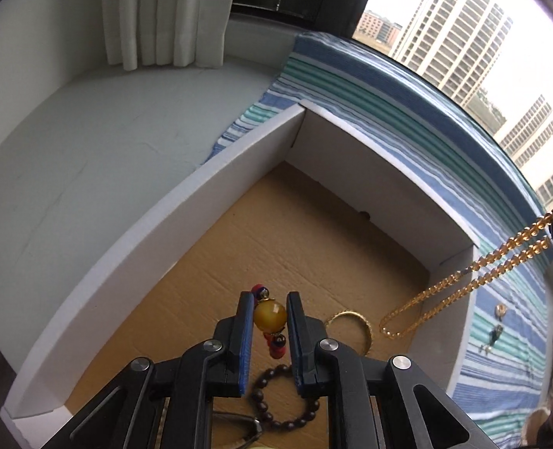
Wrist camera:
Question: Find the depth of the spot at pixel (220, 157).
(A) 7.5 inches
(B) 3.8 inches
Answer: (A) 7.5 inches

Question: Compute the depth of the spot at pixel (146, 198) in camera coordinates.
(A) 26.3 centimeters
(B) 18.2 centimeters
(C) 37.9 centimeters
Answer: (A) 26.3 centimeters

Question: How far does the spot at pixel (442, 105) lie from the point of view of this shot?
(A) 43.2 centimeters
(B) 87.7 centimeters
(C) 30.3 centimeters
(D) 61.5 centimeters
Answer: (A) 43.2 centimeters

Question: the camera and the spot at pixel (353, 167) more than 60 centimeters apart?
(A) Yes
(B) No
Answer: (B) No

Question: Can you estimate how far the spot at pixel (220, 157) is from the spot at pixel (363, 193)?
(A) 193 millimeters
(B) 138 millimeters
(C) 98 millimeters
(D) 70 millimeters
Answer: (A) 193 millimeters

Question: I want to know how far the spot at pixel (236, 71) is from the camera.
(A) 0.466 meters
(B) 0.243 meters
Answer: (A) 0.466 meters

